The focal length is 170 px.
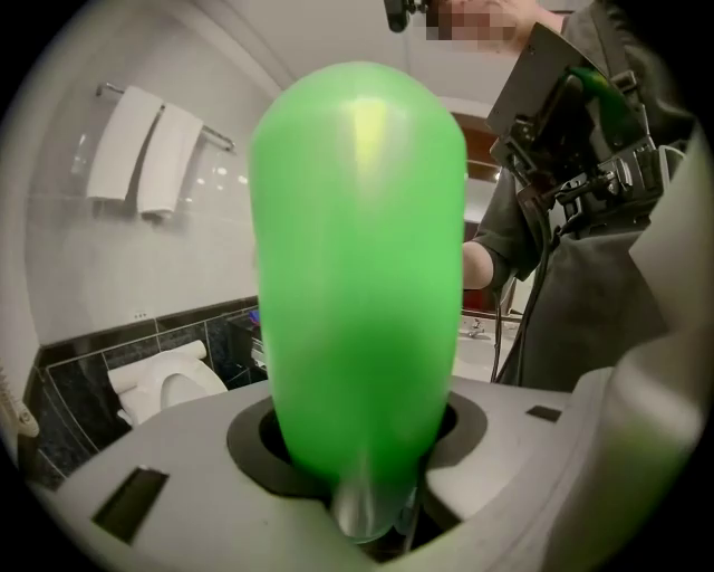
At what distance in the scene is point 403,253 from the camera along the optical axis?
0.04 m

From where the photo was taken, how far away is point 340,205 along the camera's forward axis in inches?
1.62

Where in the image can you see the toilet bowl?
[167,384]

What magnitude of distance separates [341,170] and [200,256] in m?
0.86

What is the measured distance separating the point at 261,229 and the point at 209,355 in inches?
38.67

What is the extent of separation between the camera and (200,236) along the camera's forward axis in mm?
559

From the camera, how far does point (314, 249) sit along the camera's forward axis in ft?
0.14

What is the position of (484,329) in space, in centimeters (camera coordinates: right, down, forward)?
(79.9, 30.9, 85.6)

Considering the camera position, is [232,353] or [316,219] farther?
[232,353]

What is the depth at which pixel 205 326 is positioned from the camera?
0.62m

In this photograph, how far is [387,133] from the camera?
0.126 feet

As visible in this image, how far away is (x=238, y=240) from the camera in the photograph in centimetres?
76.3

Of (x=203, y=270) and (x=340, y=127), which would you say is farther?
(x=203, y=270)

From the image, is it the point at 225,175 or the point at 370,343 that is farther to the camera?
the point at 225,175

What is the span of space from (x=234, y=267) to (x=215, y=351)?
44.8 centimetres

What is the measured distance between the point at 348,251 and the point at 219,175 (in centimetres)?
94.4

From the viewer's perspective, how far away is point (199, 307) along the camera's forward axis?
0.59 meters

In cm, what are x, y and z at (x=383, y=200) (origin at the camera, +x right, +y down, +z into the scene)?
(0.7, -2.0, 4.1)
